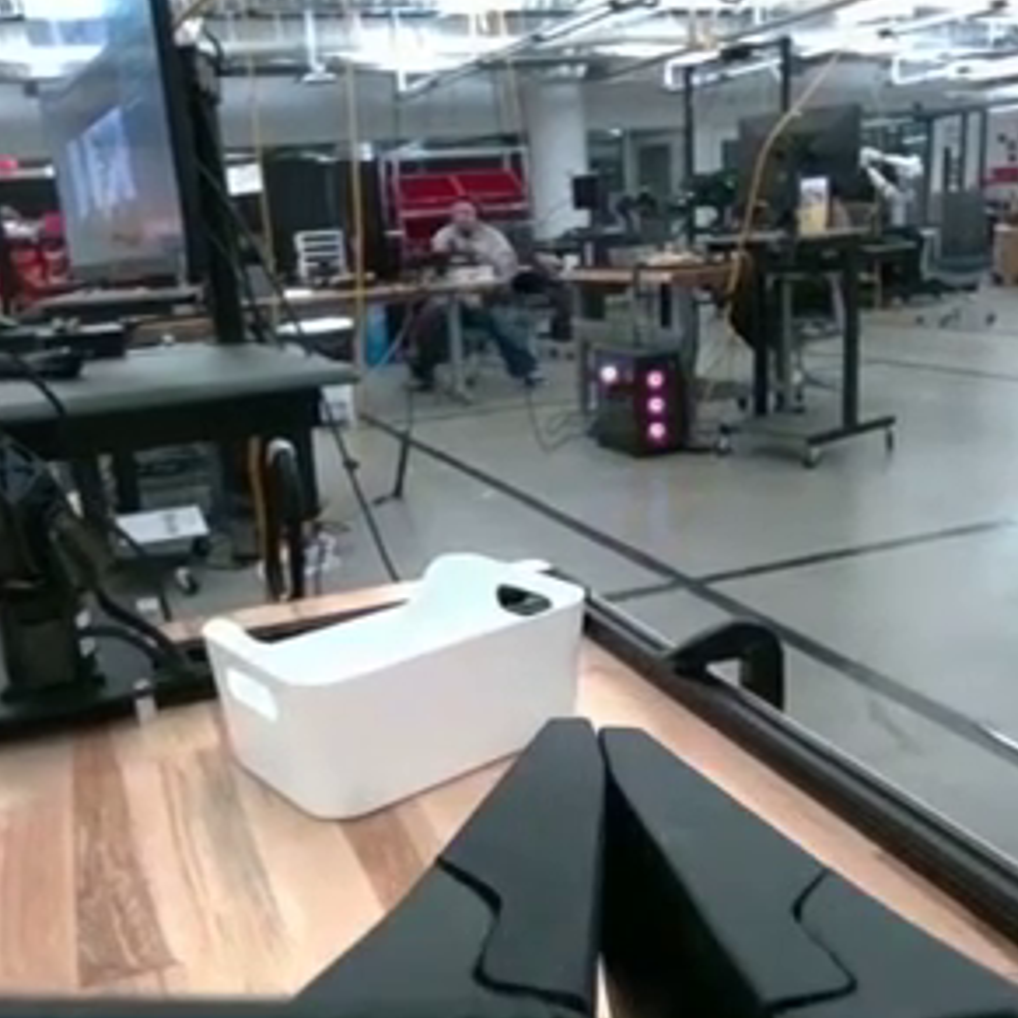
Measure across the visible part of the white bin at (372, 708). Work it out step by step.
Real span ≈ 20.7 cm
Opposite edges: (227, 734), (577, 636)
Span in pixels = √((577 - 227)² + (734 - 636)²) = 363 px
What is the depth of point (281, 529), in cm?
169.3
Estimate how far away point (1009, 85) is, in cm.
569.4
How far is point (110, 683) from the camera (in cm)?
73.9
